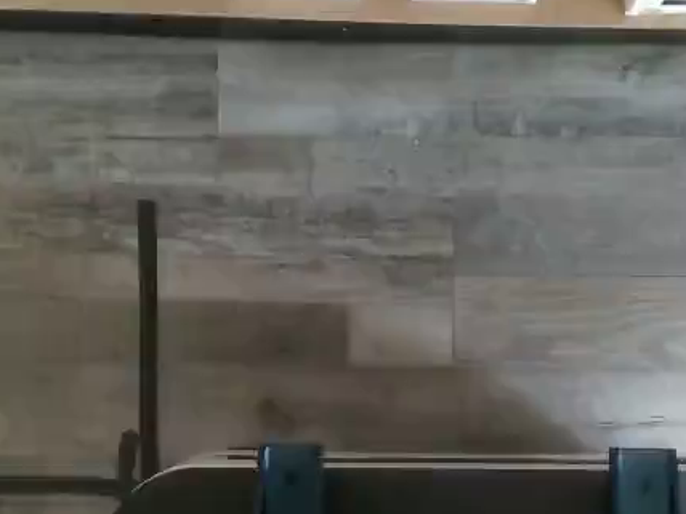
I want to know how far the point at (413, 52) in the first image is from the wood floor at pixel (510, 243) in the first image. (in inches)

approximately 8.7 in

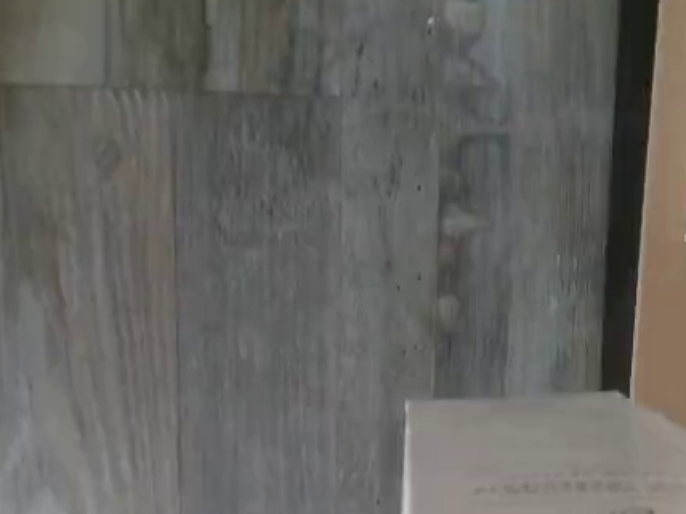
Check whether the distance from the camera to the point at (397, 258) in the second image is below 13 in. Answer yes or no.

no

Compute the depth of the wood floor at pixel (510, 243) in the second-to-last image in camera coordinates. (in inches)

approximately 38.9 in

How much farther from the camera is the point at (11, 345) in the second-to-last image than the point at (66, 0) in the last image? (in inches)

19.9 in

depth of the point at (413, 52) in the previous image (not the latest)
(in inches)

approximately 39.9 in

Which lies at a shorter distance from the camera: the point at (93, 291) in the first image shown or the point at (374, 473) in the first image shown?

the point at (374, 473) in the first image shown

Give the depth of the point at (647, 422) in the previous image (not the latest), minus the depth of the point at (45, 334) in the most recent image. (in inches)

17.0 in

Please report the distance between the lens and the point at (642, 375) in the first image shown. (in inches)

approximately 38.0 in

